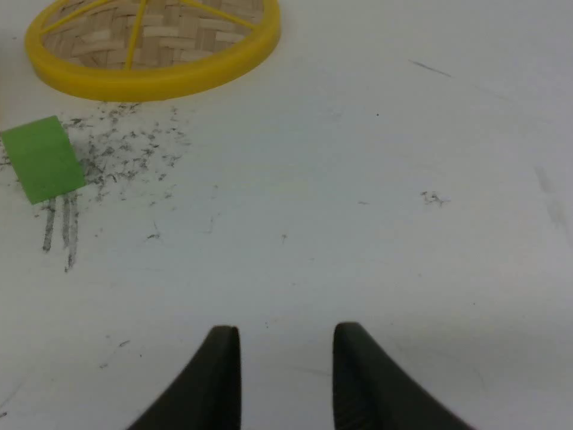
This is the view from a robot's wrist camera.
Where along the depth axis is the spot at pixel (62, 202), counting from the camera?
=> ~329 millimetres.
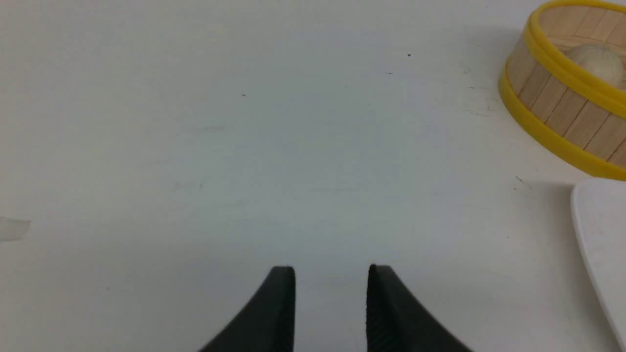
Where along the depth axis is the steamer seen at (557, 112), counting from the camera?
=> ~354 millimetres.
